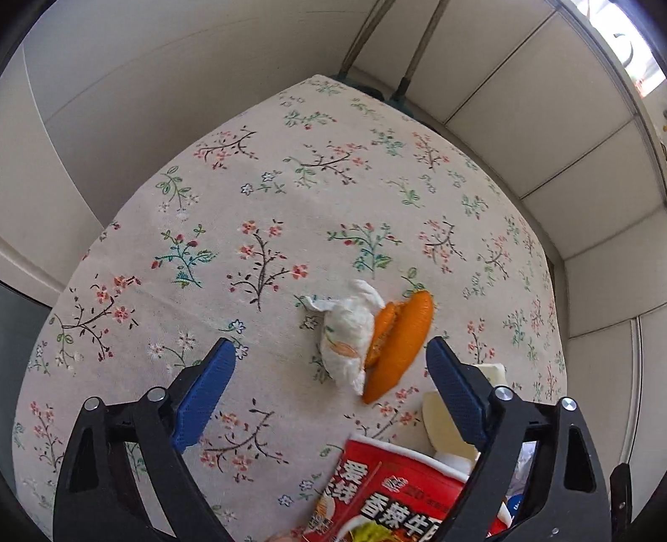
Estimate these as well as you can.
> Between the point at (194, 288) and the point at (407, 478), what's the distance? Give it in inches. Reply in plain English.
Straight-line distance, the point at (194, 288) to the point at (407, 478): 6.5 inches.
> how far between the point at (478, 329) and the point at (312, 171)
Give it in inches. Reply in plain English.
The distance of the point at (478, 329) from the point at (312, 171) is about 8.2 inches.
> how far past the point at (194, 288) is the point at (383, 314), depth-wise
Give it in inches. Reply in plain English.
The difference in camera distance, the point at (383, 314) minus the point at (194, 288), is 1.1 inches.
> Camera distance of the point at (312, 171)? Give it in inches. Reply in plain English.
The camera is separated from the point at (312, 171) by 8.0 inches.
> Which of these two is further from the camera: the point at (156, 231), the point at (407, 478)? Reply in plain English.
Of the pair the point at (156, 231) and the point at (407, 478), the one farther out is the point at (156, 231).
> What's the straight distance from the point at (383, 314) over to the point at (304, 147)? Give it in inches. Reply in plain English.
The straight-line distance between the point at (383, 314) and the point at (304, 147) is 6.2 inches.
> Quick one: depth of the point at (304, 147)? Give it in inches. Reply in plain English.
The camera sees the point at (304, 147) at a depth of 8.3 inches.
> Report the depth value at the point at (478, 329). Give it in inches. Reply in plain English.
From the lens, the point at (478, 329) is about 8.5 inches away.
